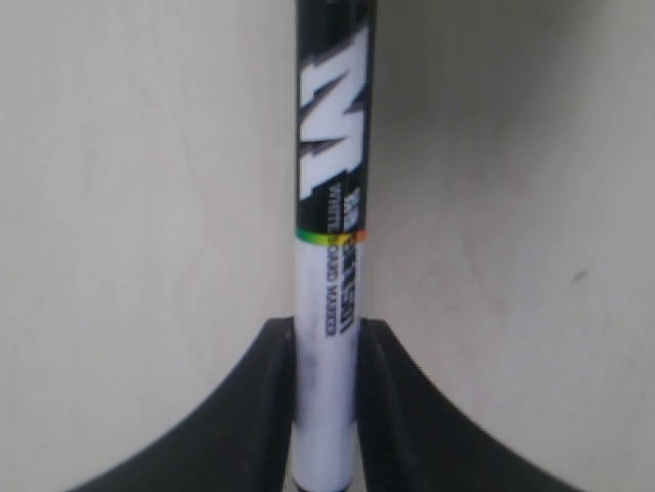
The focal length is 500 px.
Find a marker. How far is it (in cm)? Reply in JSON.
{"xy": [335, 28], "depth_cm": 8.2}
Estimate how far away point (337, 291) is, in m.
0.10
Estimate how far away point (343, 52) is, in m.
0.08
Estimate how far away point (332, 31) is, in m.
0.08
